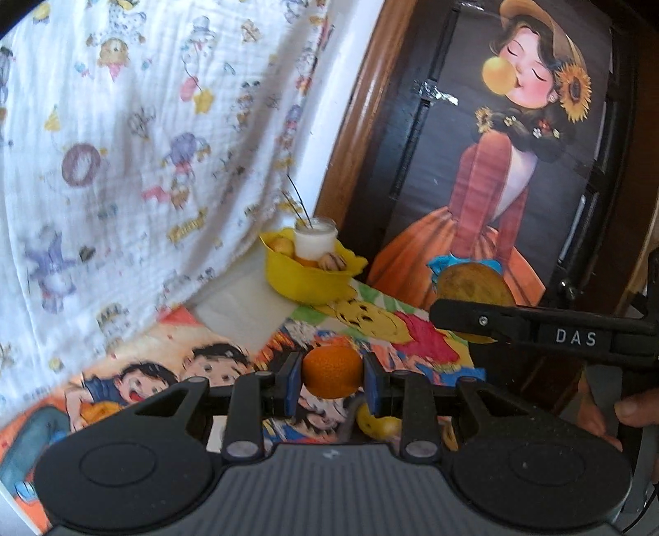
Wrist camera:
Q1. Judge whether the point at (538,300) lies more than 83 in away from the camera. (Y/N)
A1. N

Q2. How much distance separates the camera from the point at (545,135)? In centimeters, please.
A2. The z-distance from the camera to the point at (545,135) is 69.0 cm.

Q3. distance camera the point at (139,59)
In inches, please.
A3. The distance from the camera to the point at (139,59) is 6.1 in.

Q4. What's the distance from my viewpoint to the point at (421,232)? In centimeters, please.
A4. The range from the camera to the point at (421,232) is 88.8 cm.

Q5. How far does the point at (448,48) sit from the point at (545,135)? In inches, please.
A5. The 3D distance between the point at (545,135) and the point at (448,48) comes to 15.7 in.

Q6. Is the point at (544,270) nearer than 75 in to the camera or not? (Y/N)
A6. Y

